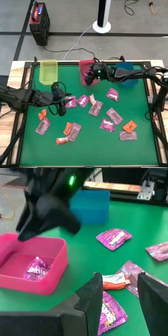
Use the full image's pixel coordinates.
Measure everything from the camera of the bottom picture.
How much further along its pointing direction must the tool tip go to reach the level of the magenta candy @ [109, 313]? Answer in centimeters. 13.4 cm.
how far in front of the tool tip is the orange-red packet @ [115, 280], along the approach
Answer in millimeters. 197 mm.
